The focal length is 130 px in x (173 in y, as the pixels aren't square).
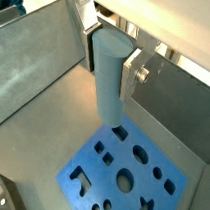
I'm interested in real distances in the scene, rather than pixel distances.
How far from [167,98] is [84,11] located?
1.141 feet

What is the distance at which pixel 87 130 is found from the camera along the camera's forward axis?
431mm

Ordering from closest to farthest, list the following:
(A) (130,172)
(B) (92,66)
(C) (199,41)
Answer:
(C) (199,41), (B) (92,66), (A) (130,172)

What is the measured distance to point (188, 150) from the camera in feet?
1.314

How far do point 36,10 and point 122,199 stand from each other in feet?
1.859

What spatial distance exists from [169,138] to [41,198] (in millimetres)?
405

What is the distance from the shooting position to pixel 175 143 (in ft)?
1.350

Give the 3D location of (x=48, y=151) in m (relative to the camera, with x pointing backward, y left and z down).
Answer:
(-0.399, 0.169, 0.109)

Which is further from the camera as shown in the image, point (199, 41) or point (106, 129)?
point (106, 129)

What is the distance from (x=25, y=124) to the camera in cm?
44.3

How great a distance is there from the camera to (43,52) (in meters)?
0.509

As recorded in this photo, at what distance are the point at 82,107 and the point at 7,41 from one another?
314 mm

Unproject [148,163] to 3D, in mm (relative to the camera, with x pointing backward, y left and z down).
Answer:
(-331, -120, 115)

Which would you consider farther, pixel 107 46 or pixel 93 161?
pixel 93 161

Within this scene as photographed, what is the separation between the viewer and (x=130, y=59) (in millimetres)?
106

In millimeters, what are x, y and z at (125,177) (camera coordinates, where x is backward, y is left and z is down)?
(-361, -66, 155)

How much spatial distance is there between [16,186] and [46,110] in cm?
19.7

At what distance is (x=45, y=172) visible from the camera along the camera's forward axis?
36.9cm

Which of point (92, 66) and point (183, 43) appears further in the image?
point (92, 66)

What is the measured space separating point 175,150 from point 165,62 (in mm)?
211

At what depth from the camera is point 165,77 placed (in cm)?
36.5

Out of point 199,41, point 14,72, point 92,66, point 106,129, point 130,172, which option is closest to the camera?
point 199,41

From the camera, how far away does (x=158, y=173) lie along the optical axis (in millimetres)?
333
